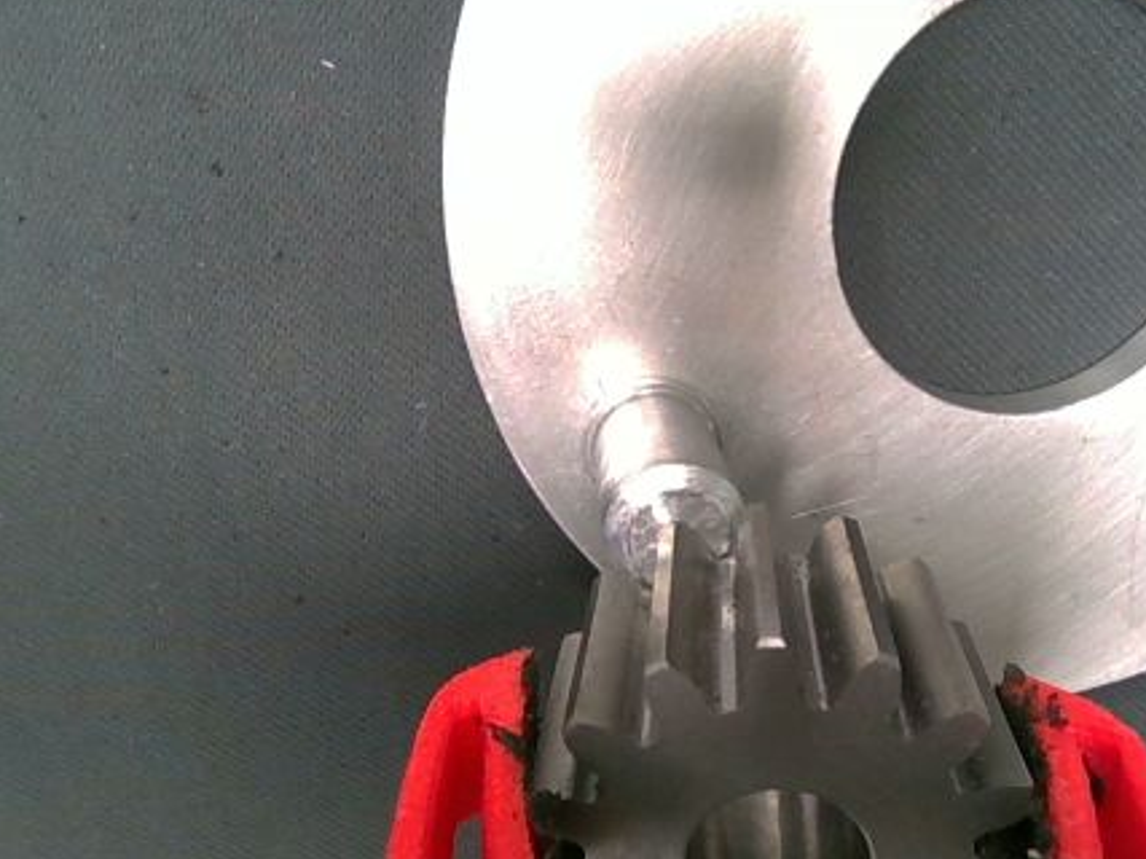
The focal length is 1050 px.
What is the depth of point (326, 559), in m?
0.14
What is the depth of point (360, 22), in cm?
11.5
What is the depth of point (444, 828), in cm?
7.6
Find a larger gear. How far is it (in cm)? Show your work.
Position in the image: (776, 763)
Edges: (538, 778), (1029, 778)
Size in pixels = 1029 - 538 = 491 px
True size ~ 3.7 cm
Depth = focal length * true size / size in pixels = 1050 * 3.7 / 491 = 7.9 cm
